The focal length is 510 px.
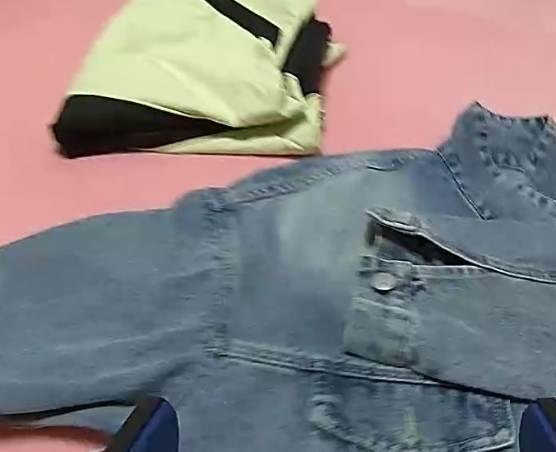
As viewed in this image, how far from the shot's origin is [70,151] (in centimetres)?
48.2

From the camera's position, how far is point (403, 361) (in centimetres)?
30.5

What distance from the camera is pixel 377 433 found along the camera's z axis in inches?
10.72

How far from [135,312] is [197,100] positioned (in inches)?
8.97

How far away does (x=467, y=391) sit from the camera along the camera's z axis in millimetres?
293

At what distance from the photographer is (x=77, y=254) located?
0.379m

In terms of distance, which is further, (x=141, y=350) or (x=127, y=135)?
(x=127, y=135)

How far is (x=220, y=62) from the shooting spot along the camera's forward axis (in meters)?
0.523

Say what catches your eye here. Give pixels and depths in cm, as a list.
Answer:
- pink bedspread [511, 43]: 67.7 cm
- denim jacket [428, 372]: 30.1 cm
- flap pocket [412, 430]: 27.3 cm
- collar [511, 158]: 45.3 cm

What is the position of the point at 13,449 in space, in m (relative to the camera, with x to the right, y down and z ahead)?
(-0.175, 0.137, 0.270)

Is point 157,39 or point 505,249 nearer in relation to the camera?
point 505,249

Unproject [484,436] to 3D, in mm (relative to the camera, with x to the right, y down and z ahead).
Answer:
(123, 127, 268)

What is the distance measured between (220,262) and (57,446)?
0.567 ft

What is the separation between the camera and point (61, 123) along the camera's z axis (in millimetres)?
465

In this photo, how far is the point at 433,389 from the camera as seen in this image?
0.964 feet

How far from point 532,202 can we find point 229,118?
290mm

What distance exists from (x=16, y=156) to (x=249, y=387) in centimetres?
37.6

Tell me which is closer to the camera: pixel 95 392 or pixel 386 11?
pixel 95 392
